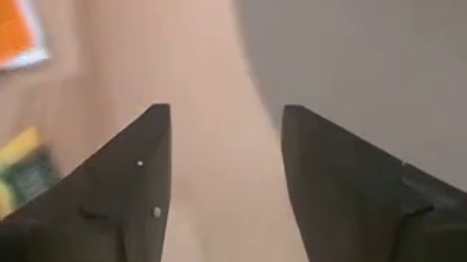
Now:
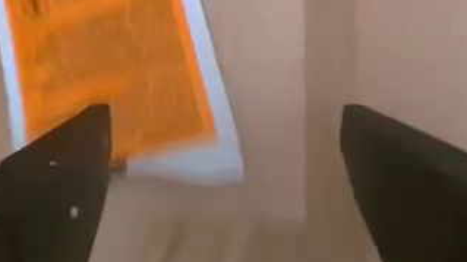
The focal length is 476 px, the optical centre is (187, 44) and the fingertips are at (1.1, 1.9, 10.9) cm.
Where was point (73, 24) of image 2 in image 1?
out of view
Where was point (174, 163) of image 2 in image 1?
[20, 61]
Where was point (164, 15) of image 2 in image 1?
[5, 0]
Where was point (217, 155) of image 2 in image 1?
[38, 53]
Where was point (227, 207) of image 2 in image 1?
[49, 76]
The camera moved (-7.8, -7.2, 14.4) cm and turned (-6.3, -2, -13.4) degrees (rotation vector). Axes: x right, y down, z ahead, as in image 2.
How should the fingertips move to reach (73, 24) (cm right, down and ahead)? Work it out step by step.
In image 1: out of view, so can't triangulate
Depth by eye ≈ 14.2 cm
Right of the camera = (x − centre x) × depth / focal length = (73 − 187) × 14.2 / 476 = -3.4 cm
Down from the camera = (y − centre y) × depth / focal length = (24 − 44) × 14.2 / 476 = -0.6 cm
Offset = (right, down, depth) − fingertips = (-3.4, -0.6, 14.2) − (1.1, 1.9, 10.9) = (-4.5, -2.5, 3.3) cm
Between the fingers? no
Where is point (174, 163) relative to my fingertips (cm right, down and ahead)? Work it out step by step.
In image 1: (20, 61)
Lens distortion: small
Without the rotation = (20, 61) rotated by (6.3, 2, 13.4) degrees = (44, -28)
Parallax in y = -28 − 163 = -191 px
Pixels from centre = -28 − 44 = -72 px
Depth = (focal length × move down − pixels from centre × move ahead) / parallax = (476 × (-7.2) − (-72) × 14.4) / (-191) = (-3427.2 − (-1036.8)) / (-191) = -2390.4 / (-191) = 12.5 cm
Right of the camera = (x − centre x) × depth / focal length = (174 − 187) × 12.5 / 476 = -0.3 cm
Down from the camera = (y − centre y) × depth / focal length = (163 − 44) × 12.5 / 476 = 3.1 cm
Offset = (right, down, depth) − fingertips = (-0.3, 3.1, 12.5) − (1.1, 1.9, 10.9) = (-1.4, 1.2, 1.6) cm
Between the fingers? maybe
